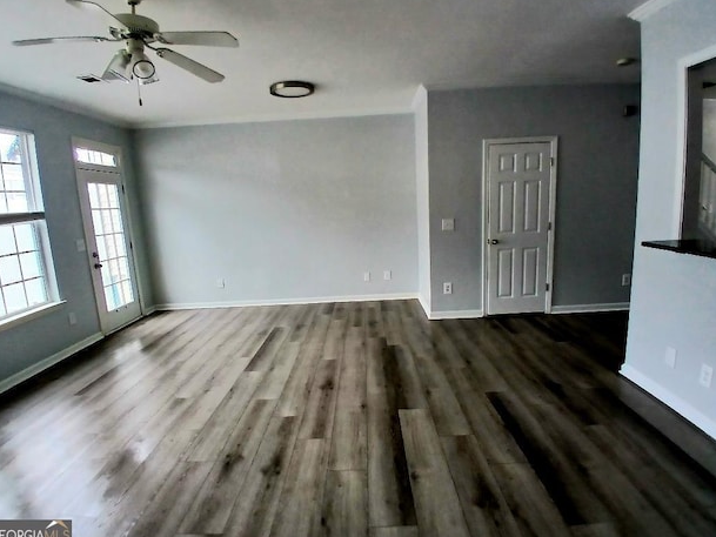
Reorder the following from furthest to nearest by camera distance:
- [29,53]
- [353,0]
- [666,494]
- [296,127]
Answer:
[296,127], [29,53], [353,0], [666,494]

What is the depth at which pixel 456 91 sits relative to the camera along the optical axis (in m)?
3.82

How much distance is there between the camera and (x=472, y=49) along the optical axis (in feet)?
9.38

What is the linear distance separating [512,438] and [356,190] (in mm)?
3687

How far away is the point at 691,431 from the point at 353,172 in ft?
13.9

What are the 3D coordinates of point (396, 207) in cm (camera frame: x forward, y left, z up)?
(496, -56, 88)

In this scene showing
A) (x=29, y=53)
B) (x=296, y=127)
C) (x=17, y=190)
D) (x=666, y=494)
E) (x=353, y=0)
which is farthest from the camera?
(x=296, y=127)

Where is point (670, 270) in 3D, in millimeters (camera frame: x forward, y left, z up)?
(2273, -2080, -14)

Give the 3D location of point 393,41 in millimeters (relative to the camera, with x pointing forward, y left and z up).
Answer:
(2651, -274, 1741)

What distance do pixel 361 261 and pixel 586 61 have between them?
133 inches

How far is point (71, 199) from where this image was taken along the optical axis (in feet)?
12.8

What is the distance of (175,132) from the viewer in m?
4.92

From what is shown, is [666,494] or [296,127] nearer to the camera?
[666,494]

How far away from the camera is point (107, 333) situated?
433 centimetres

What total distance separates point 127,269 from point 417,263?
4.05 metres

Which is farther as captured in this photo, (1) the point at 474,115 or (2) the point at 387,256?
(2) the point at 387,256

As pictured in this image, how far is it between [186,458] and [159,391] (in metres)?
1.02

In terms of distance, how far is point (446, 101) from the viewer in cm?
384

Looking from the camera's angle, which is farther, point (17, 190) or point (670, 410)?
point (17, 190)

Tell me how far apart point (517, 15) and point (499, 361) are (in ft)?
8.73

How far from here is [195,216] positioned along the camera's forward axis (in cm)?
508

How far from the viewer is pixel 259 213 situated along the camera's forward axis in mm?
5046

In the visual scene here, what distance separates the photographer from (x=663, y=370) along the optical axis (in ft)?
7.80
